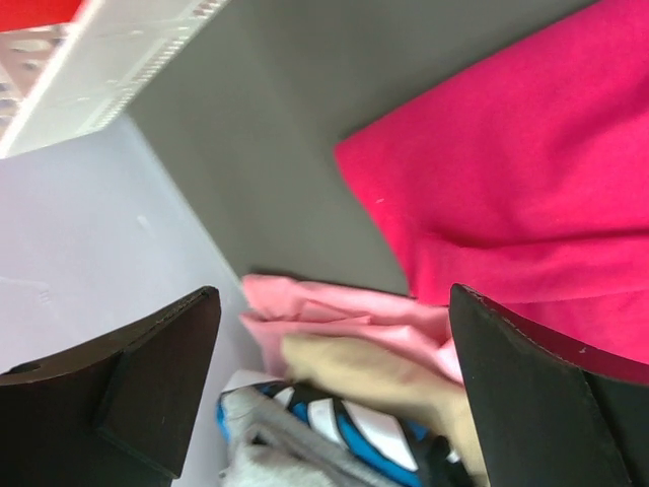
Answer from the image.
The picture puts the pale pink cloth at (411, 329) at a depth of 28.1 centimeters.
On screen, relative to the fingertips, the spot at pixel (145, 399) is lower.
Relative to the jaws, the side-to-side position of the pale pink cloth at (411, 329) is 5.6 centimeters right.
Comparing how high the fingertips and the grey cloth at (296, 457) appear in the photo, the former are higher.
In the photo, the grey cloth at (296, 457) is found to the left of the gripper.
